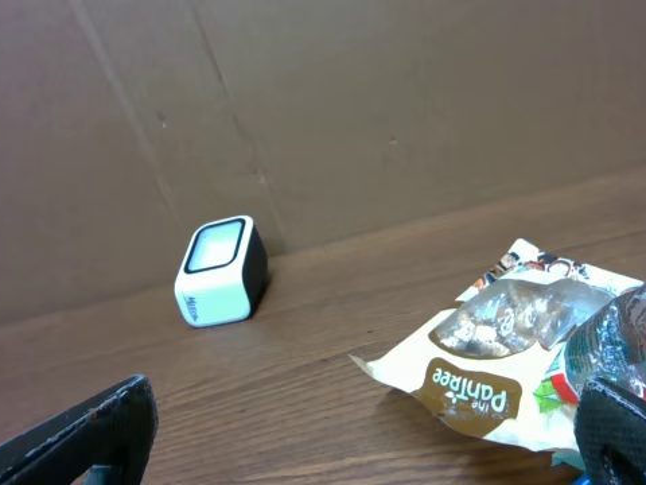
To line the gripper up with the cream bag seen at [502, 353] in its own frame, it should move 9.9 centimetres right and 13.2 centimetres down.
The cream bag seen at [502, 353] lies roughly 24.4 centimetres from the fingertips.
